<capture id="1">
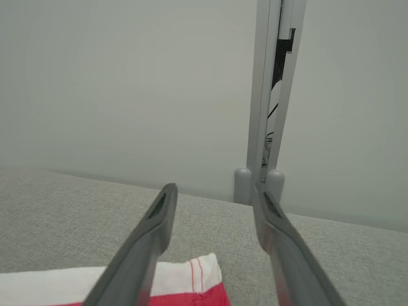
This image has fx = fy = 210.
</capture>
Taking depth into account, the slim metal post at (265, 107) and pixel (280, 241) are 323 mm apart.
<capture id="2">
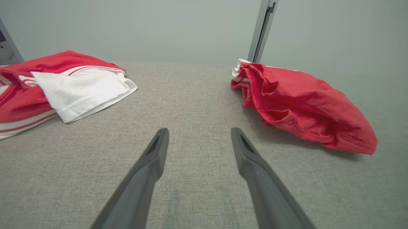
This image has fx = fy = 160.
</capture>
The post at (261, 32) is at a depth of 625 mm.
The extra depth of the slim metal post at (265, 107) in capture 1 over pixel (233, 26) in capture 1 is 53 mm.
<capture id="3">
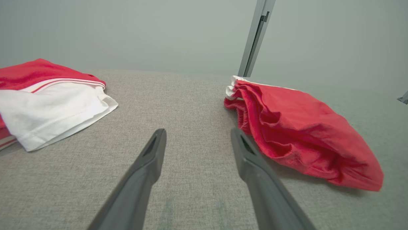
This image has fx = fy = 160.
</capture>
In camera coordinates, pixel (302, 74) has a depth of 733 mm.
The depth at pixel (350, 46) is 672 mm.
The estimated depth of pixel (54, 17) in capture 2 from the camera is 521 mm.
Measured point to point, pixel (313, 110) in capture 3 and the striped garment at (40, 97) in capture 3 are 316 mm apart.
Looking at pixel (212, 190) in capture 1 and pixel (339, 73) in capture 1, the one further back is pixel (212, 190) in capture 1.
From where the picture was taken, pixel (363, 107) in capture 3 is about 370 mm away.
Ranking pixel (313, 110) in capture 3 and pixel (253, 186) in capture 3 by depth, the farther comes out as pixel (313, 110) in capture 3.
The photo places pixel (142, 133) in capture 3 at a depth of 205 mm.
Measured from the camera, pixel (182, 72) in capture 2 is 342 mm away.
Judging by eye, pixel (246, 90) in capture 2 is 237 mm from the camera.
